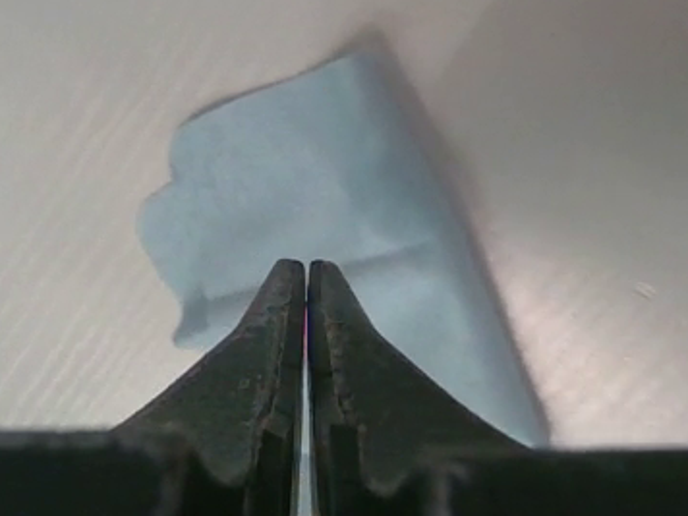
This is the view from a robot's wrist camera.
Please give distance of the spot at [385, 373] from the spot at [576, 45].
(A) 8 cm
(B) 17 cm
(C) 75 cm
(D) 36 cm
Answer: A
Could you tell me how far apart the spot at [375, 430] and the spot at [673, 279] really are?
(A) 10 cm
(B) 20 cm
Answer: A
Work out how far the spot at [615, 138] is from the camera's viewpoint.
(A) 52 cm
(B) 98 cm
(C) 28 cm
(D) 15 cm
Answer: D
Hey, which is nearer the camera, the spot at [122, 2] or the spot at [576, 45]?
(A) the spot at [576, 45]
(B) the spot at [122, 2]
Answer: A
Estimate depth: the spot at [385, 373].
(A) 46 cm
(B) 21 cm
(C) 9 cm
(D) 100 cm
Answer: C
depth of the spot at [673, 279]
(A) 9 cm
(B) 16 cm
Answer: B
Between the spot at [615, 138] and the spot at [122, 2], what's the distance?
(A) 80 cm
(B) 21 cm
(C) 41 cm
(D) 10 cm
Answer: D
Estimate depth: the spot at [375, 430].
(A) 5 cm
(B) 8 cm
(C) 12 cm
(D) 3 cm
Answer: B
